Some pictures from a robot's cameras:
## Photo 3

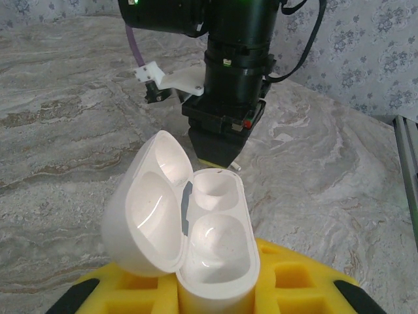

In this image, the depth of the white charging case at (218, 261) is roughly 0.067 m.
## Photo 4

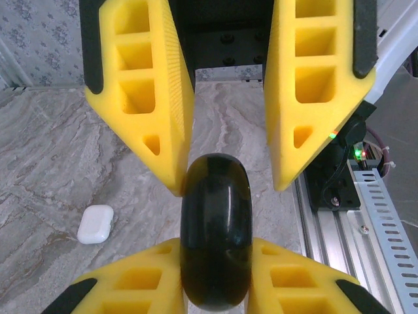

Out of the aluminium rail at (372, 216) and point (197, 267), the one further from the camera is the aluminium rail at (372, 216).
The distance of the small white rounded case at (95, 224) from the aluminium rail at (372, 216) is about 0.398 m.
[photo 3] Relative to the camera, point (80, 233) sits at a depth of 0.227 m.
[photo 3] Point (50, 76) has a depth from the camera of 0.378 m.
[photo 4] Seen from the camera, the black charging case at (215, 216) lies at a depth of 0.063 m.
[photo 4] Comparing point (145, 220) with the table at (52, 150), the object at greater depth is the table at (52, 150).
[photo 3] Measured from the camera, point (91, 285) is 0.061 m away.
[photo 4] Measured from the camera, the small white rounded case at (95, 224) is 0.369 m away.
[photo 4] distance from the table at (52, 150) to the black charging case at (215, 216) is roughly 0.544 m
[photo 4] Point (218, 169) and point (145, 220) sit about 0.346 m from each other.
